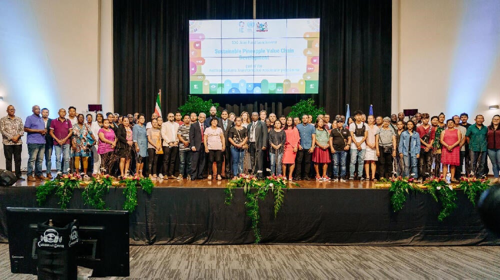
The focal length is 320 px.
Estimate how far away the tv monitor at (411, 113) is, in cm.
819.5
